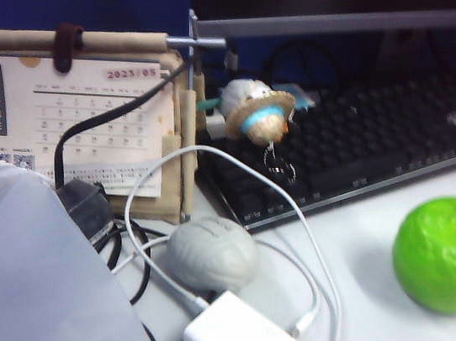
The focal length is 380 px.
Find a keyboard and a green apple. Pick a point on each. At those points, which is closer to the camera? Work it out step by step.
Keyboard: at (371, 139), depth ~ 41.0 cm
Green apple: at (442, 241), depth ~ 25.5 cm
Compare the depths: 25.5 < 41.0
Closer: green apple
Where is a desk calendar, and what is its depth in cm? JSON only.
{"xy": [29, 102], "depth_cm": 32.8}
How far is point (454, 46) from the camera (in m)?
0.620
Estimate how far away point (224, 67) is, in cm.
43.7
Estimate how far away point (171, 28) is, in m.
0.506
